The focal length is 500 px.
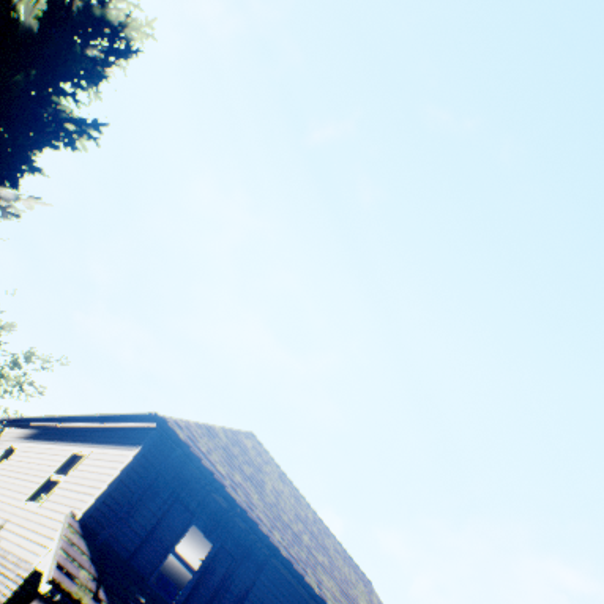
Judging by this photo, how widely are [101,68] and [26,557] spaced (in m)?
8.72

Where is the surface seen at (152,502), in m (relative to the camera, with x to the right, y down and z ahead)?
(-3.20, 4.32, 10.68)

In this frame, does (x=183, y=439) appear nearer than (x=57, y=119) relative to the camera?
No

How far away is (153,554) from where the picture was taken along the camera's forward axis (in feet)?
34.3

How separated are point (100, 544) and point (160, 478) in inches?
67.1

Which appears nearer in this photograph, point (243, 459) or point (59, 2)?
point (59, 2)

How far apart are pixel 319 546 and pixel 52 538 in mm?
10192

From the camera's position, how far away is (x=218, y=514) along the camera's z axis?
11.8m

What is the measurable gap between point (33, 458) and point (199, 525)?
573cm

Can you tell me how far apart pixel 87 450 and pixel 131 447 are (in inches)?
78.0

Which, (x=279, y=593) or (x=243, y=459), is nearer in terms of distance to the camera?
(x=279, y=593)

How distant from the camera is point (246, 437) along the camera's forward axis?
17.7m

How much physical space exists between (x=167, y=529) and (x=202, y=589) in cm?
170

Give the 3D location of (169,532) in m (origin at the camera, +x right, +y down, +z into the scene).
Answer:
(-2.87, 5.04, 10.79)

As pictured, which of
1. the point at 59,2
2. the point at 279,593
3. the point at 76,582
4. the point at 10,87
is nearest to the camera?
the point at 10,87

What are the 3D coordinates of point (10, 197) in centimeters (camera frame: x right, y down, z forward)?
(-389, -136, 690)

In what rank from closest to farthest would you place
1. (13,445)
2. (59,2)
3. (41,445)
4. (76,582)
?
(59,2), (76,582), (41,445), (13,445)

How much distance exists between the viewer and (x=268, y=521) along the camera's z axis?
13295 mm

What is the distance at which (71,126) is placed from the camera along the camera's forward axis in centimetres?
745

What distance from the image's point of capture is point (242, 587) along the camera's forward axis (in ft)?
38.9

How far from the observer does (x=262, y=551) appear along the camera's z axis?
40.9 ft

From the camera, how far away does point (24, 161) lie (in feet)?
19.6

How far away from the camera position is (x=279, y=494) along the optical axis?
1672 centimetres
